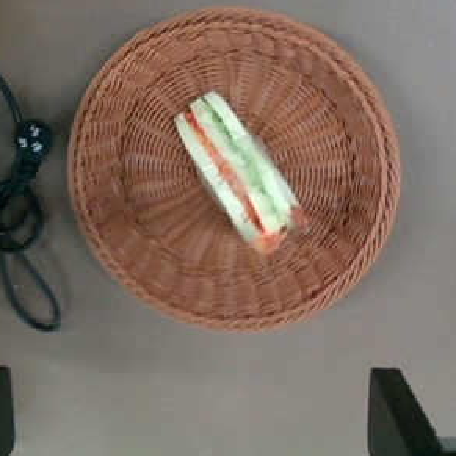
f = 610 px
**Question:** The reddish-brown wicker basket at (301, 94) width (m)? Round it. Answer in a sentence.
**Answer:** It's about 0.29 m across.

